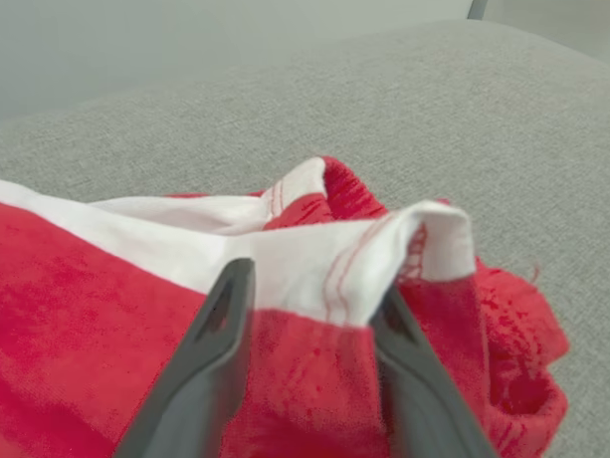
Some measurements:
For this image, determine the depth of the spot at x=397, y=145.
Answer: 10.7 inches
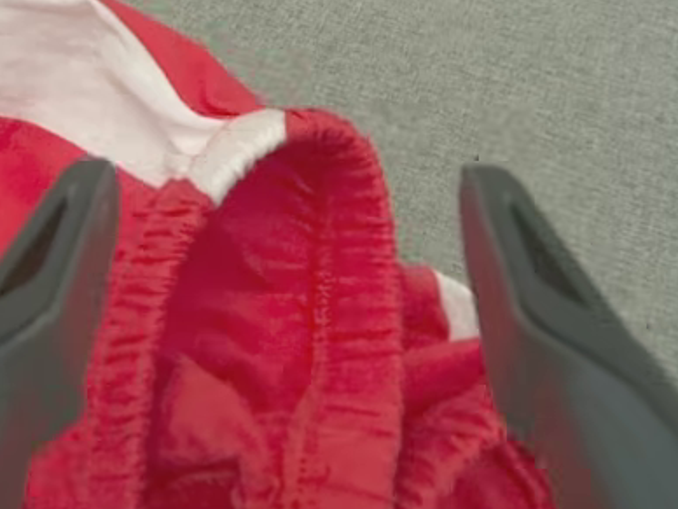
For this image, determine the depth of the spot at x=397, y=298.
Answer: 6.4 inches
